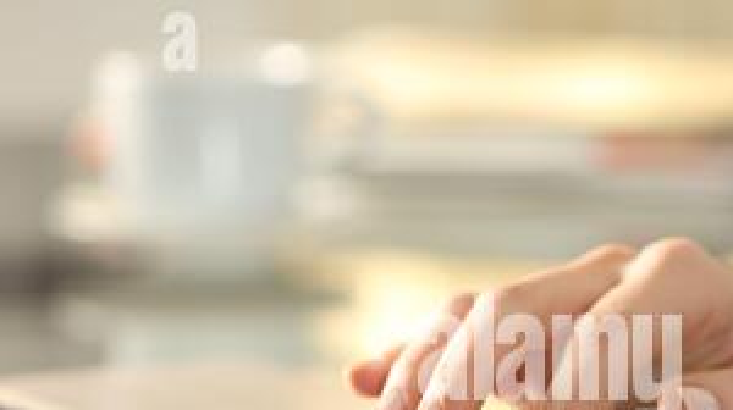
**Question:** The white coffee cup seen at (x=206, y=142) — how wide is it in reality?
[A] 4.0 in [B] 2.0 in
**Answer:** A

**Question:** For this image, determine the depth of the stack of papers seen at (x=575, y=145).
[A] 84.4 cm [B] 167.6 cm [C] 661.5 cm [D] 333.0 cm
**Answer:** B

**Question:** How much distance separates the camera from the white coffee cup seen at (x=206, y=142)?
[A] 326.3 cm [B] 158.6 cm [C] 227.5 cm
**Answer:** B

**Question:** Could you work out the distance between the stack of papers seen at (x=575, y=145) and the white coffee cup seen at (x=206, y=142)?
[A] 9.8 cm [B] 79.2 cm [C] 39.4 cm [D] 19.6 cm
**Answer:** D

